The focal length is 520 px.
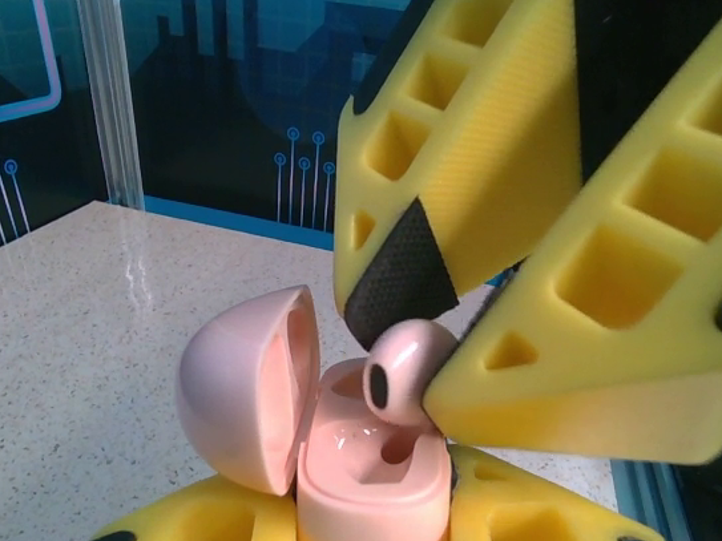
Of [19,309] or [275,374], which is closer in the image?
[275,374]

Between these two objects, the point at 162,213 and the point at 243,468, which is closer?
the point at 243,468

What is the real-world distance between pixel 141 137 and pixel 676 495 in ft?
2.612

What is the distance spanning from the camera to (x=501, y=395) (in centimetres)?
6.1

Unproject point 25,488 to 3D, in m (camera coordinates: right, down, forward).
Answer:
(-0.232, 0.151, 0.353)

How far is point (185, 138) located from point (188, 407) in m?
0.770

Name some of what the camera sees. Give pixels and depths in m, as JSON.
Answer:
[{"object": "pale pink earbud", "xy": [400, 367], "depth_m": 0.069}, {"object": "pink charging case", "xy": [370, 503], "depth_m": 0.060}]

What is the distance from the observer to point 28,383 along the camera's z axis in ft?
1.441

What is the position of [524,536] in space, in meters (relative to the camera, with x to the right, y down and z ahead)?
(0.022, 0.036, 0.069)

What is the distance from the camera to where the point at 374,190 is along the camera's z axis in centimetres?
8.2

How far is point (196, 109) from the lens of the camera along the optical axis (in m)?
0.744

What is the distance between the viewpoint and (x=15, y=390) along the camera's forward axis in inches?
17.00

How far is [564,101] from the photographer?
0.285 ft

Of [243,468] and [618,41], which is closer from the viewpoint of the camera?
[243,468]

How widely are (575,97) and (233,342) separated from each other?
6.9 cm

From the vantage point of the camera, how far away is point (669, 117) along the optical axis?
0.187 ft

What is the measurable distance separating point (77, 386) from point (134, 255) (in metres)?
0.237

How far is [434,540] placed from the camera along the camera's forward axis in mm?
62
